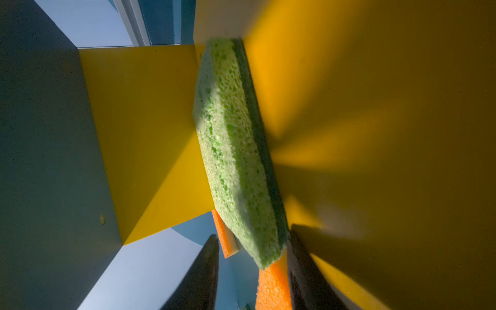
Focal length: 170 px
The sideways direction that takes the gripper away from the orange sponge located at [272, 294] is left.
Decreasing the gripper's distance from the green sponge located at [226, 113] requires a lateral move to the left.
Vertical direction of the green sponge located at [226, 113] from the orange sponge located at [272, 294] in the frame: up
